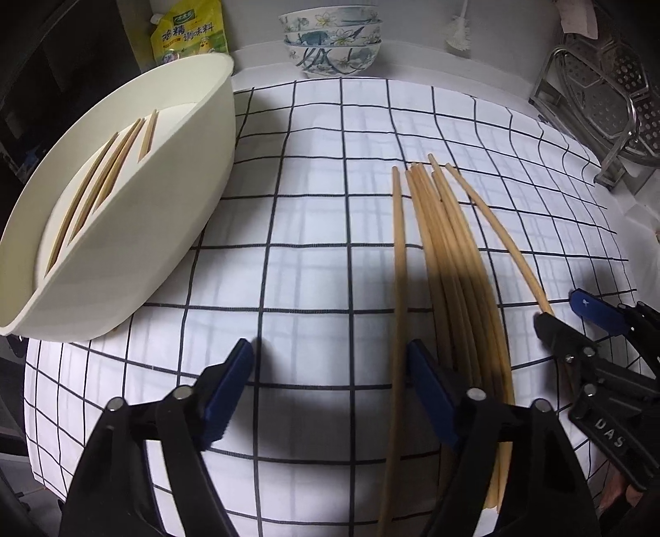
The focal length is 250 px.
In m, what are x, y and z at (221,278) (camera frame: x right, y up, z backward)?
(-0.063, -0.001, -0.137)

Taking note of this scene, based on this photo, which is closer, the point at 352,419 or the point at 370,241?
the point at 352,419

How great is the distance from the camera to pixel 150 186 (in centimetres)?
7.9

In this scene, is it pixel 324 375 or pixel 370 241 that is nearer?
pixel 324 375

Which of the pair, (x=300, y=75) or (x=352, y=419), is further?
(x=300, y=75)

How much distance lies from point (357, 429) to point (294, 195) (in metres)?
0.144

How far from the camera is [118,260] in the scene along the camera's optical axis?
0.271ft

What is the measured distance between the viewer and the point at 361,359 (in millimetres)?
119

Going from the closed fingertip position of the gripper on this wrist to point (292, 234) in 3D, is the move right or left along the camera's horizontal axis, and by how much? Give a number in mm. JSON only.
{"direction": "left", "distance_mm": 22}

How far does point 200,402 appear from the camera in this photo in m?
0.067

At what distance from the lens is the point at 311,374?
0.382 ft

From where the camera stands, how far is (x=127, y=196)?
0.229 feet

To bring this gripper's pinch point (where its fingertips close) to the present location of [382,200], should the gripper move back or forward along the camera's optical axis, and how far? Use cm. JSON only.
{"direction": "forward", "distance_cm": 2.8}

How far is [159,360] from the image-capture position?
117 mm

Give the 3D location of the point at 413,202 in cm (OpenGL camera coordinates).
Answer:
(5.5, 5.0, -15.6)

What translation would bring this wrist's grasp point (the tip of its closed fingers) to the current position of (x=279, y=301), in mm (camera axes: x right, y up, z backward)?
(-26, 22, -1)

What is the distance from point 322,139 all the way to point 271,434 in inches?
8.12

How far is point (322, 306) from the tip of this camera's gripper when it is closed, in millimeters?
20

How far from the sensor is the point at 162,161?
7.8 centimetres

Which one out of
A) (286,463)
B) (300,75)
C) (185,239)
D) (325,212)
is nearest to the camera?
(286,463)

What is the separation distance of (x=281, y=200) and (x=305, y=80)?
15.8cm

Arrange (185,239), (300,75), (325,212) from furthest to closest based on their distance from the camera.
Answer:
(300,75)
(325,212)
(185,239)

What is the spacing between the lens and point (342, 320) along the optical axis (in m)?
0.128

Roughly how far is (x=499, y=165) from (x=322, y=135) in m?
0.166

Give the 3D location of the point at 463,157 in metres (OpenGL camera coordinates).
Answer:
(0.117, 0.105, -0.182)

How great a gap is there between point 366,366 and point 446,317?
5.1cm

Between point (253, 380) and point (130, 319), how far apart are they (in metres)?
0.097
